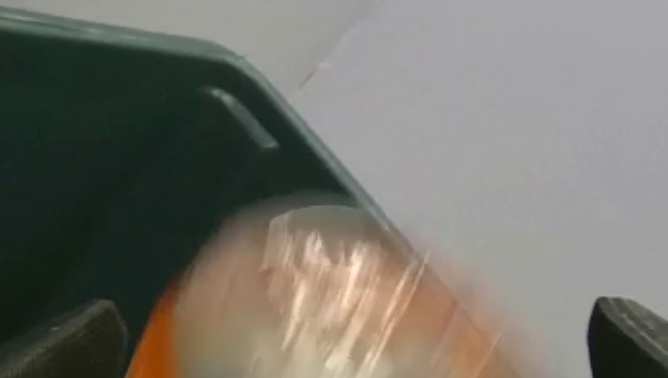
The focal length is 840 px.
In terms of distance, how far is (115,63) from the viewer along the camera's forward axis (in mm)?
308

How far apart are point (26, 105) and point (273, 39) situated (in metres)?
0.432

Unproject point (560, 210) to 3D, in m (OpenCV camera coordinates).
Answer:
(0.222, 0.021, 0.808)

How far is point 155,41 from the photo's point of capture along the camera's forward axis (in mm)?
321

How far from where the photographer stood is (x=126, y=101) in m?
0.330

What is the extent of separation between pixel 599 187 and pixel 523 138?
8.6cm

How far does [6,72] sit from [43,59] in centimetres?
1.2

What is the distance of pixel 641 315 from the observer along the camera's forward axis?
0.418ft

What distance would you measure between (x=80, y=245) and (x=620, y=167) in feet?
1.821

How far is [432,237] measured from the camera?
2.832 feet

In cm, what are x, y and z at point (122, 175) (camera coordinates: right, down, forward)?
(-8.8, -0.5, 36.2)

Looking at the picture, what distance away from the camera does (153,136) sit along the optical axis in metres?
0.357

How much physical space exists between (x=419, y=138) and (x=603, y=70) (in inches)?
7.56

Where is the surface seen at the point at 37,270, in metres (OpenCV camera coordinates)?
(-0.129, 0.036, 0.375)

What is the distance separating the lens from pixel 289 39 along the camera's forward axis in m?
0.740

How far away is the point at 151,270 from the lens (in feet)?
1.221

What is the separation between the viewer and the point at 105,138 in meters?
0.338

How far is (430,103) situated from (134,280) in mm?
514
